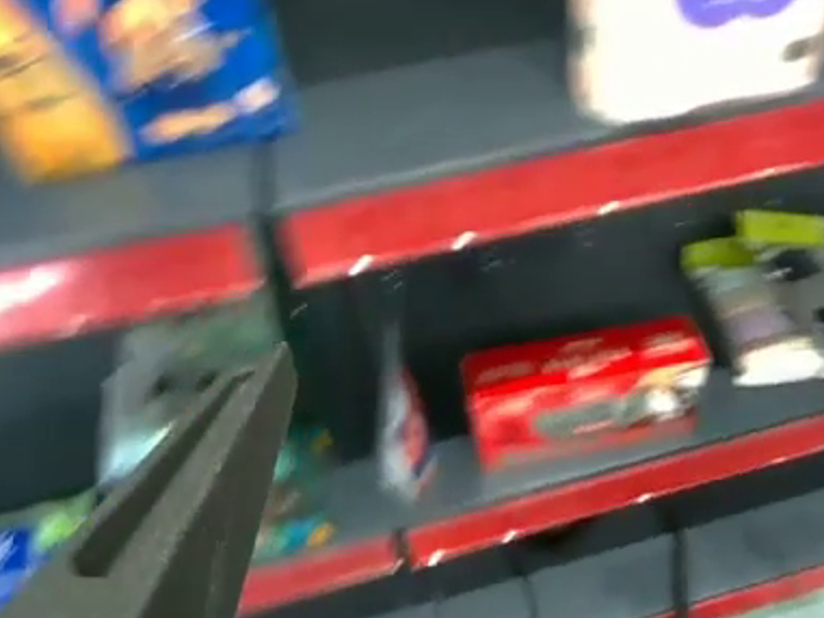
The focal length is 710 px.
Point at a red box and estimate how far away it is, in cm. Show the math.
Position in the image: (589, 392)
Edge pixels: (470, 412), (706, 370)
Apparent span = √((706 − 470)² + (412 − 370)²) = 240 px
Actual span ≈ 24.0 cm
Distance = focal length × actual span / apparent span = 710 × 24.0 / 240 = 71.0 cm
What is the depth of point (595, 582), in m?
1.07
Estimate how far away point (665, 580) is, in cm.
108.3
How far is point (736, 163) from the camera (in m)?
0.46
